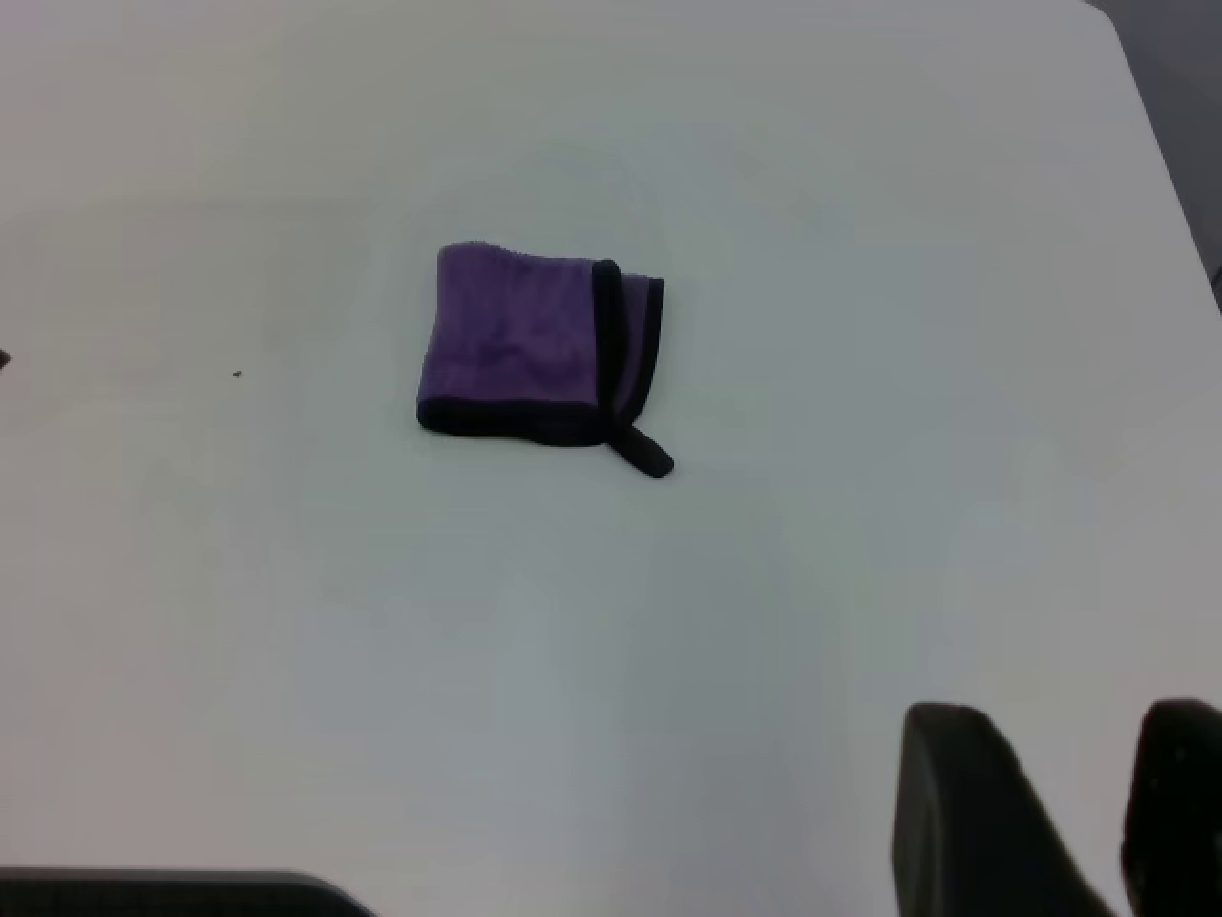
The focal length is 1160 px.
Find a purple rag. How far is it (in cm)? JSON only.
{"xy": [545, 342], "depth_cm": 58.3}
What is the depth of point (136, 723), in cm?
48.9
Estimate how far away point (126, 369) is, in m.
0.586
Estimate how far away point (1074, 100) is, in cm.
70.9
